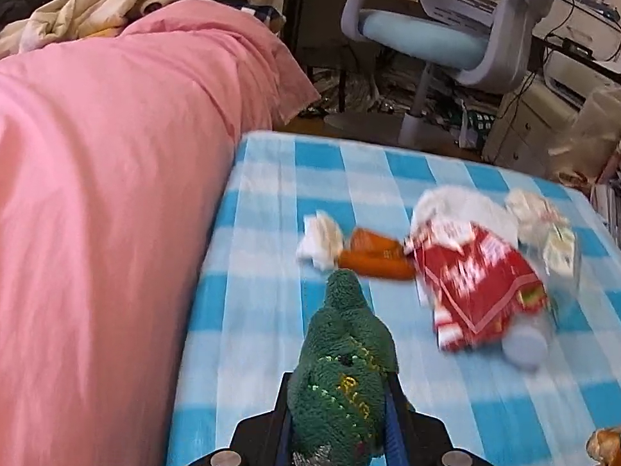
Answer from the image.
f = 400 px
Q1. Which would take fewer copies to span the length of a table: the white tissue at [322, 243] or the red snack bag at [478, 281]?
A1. the red snack bag

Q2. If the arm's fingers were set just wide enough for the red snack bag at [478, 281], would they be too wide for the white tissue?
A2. yes

